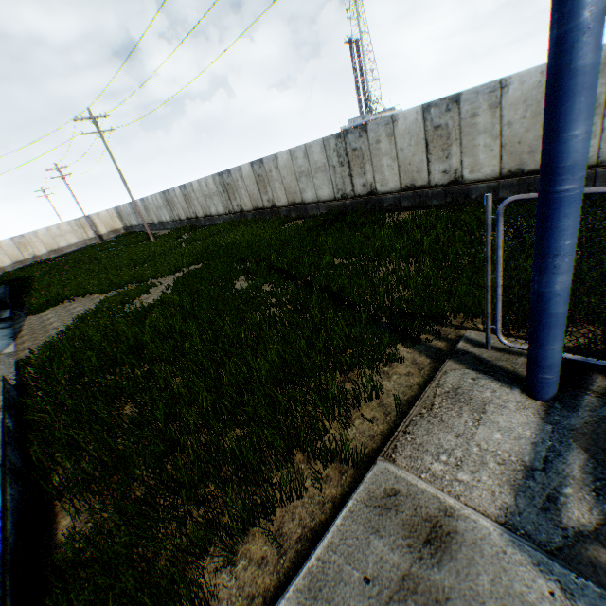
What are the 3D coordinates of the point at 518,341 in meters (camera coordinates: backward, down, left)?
(-4.41, 0.56, -3.14)

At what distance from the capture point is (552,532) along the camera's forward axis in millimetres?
2447

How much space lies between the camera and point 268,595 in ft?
8.93

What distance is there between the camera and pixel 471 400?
375 centimetres

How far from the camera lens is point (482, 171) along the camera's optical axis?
10.7 meters

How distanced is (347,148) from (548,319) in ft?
42.6

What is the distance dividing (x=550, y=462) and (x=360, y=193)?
1341 cm

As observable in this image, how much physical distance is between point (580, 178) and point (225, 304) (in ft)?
26.0

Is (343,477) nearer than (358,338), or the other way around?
(343,477)

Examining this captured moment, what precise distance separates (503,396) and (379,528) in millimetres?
2159

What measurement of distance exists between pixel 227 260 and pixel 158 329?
227 inches

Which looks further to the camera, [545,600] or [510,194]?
[510,194]

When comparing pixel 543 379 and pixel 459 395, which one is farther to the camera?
pixel 459 395

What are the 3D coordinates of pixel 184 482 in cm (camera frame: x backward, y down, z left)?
(-373, 221, 146)

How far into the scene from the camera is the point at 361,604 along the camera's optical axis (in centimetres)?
237

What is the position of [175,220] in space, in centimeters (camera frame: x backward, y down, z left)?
(-3044, -832, 1279)

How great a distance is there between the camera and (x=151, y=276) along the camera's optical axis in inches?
582

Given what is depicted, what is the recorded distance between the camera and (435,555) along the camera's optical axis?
8.25ft

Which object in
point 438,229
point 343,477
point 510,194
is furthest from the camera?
point 510,194

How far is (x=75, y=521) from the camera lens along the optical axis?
12.5 feet

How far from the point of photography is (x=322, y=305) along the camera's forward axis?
686 cm

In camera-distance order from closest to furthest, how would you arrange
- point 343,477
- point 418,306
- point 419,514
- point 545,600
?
point 545,600
point 419,514
point 343,477
point 418,306

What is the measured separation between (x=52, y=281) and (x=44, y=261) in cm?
2141
